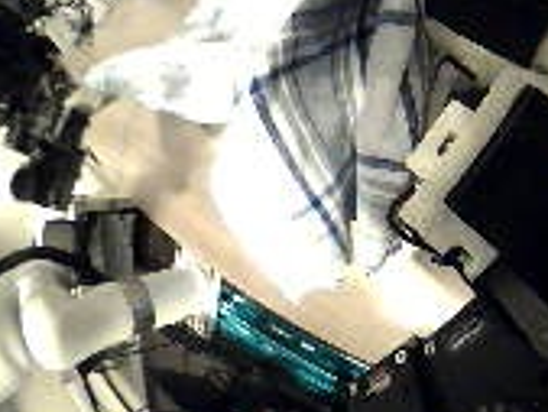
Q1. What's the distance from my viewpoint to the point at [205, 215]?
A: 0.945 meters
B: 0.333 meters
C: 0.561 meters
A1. B

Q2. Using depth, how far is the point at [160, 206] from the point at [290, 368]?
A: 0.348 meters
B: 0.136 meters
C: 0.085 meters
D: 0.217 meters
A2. A

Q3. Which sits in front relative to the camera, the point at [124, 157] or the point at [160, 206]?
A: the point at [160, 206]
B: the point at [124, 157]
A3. A

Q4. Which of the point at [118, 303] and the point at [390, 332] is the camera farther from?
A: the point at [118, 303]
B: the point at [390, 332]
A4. A

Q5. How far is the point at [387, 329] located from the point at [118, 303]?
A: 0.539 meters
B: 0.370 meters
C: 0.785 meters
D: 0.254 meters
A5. B

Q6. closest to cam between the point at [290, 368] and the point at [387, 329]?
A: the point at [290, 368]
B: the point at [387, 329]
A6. B

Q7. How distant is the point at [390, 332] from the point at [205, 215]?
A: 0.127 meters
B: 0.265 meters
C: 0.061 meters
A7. B

